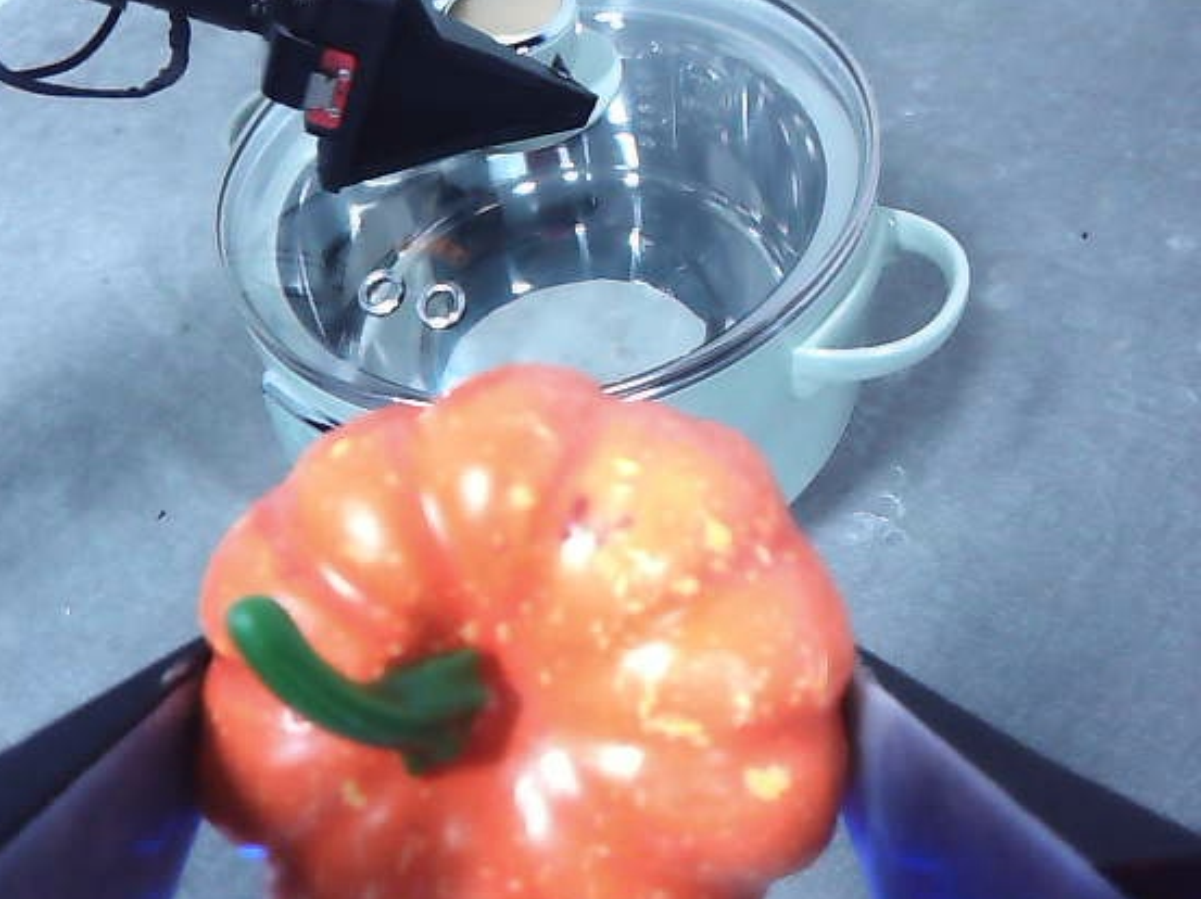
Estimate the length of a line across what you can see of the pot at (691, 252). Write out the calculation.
True span ≈ 27.4 cm
Edges: (223, 183), (963, 253)
Span in the image = √((963 - 223)² + (253 - 183)²) = 743 px
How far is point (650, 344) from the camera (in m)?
0.457
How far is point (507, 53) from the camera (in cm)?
32.0
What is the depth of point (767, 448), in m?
0.343
